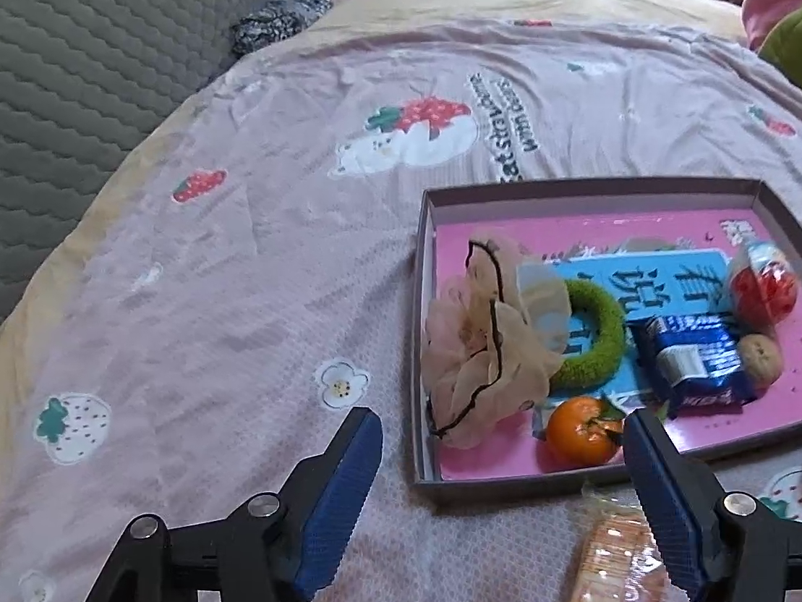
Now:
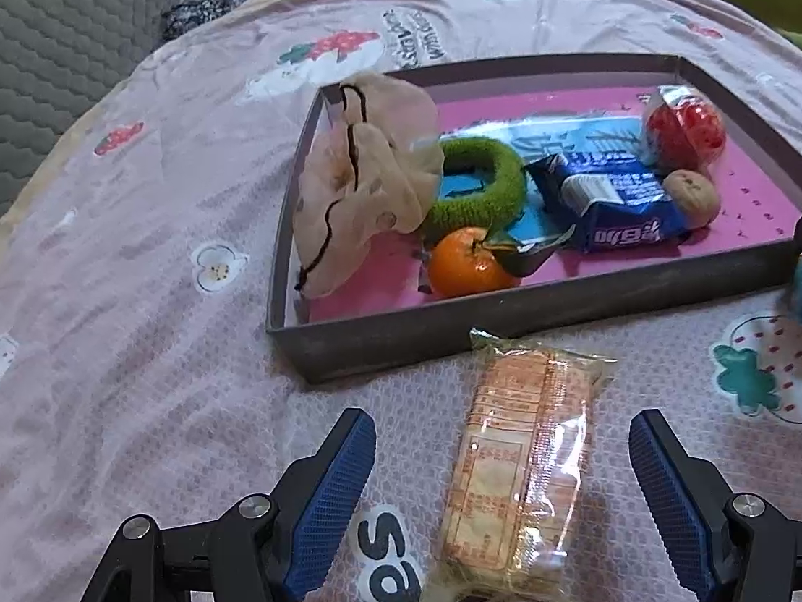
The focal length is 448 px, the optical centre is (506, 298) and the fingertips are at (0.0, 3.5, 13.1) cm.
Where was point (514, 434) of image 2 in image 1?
[616, 579]
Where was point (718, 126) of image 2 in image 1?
[792, 293]
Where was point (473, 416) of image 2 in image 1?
[585, 563]
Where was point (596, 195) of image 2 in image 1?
[687, 370]
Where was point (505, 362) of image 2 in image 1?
[610, 524]
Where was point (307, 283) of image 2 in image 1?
[446, 437]
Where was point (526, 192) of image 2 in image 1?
[625, 346]
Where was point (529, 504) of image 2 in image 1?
out of view
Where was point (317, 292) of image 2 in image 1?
[453, 444]
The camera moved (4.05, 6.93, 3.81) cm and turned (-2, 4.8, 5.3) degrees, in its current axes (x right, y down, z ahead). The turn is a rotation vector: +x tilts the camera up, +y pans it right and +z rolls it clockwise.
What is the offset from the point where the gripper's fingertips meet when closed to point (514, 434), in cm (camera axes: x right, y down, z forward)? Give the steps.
In image 1: (616, 579)
Lens distortion: too large to triangulate
Depth by eye ≈ 12.9 cm
Right of the camera = (x − centre x) × depth ÷ focal length = (514 − 506) × 12.9 ÷ 448 = 0.2 cm
Down from the camera = (y − centre y) × depth ÷ focal length = (434 − 298) × 12.9 ÷ 448 = 3.9 cm
Offset = (right, down, depth) − fingertips = (0.2, 3.9, 12.9) − (0.0, 3.5, 13.1) = (0.2, 0.4, -0.2) cm
Would closing now pinch that exact spot? yes
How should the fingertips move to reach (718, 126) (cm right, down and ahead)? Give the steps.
In image 1: (792, 293)
Lens distortion: too large to triangulate
Depth by eye ≈ 21.7 cm
Right of the camera ≈ 11.9 cm
Down from the camera ≈ -9.7 cm
Offset = (right, down, depth) − fingertips = (11.9, -9.7, 21.7) − (0.0, 3.5, 13.1) = (11.9, -13.2, 8.6) cm
Would closing now pinch that exact spot? no
